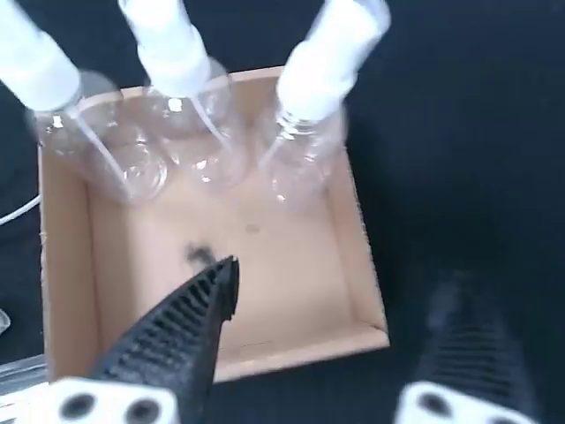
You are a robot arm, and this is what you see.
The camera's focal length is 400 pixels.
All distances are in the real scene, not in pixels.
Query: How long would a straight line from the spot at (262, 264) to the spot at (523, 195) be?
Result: Estimated: 164 millimetres.
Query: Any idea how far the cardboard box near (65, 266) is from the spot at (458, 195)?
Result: Close to 223 millimetres.
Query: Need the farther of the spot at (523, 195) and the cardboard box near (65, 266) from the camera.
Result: Probably the spot at (523, 195).
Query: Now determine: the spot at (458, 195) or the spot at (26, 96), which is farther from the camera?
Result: Probably the spot at (458, 195).
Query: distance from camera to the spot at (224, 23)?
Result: 268 millimetres from the camera.
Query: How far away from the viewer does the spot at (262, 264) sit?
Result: 235 millimetres.
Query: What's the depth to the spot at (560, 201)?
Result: It's 244 millimetres away.
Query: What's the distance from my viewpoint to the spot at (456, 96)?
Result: Close to 259 millimetres.
